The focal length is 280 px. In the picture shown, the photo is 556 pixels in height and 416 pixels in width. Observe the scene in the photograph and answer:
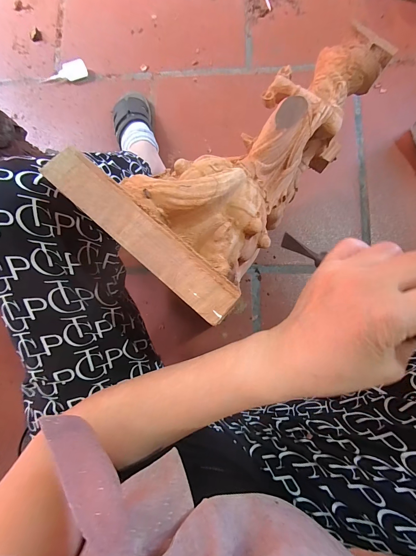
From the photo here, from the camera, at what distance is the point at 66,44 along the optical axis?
0.754 m

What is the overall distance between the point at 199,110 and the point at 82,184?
1.931 ft

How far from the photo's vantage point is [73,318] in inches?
12.17

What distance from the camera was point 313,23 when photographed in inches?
27.79

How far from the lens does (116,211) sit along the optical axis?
0.233m

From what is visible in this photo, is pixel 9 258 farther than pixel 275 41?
No

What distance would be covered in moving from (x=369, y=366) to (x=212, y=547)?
13.1 cm

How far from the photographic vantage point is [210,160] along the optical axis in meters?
0.308

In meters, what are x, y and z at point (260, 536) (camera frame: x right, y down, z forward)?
(0.031, 0.152, 0.163)

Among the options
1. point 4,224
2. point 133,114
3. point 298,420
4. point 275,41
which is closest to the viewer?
point 4,224

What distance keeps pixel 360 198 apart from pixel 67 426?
2.361 ft

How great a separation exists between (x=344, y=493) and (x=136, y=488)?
0.225m

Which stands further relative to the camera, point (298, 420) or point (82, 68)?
point (82, 68)

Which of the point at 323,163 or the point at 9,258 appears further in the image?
the point at 323,163

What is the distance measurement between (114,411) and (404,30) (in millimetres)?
1042

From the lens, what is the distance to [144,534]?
0.504 ft

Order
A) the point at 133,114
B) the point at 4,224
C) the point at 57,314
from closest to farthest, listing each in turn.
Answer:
1. the point at 4,224
2. the point at 57,314
3. the point at 133,114

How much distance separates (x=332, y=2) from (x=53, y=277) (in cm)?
95.0

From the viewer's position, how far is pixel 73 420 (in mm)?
148

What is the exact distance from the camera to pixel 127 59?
0.735m

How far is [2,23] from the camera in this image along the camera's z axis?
76.8 centimetres

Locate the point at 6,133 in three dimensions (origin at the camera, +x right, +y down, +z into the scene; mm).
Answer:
(-308, -220, 421)

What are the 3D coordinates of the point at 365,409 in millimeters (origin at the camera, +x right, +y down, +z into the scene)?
(171, 143, 301)
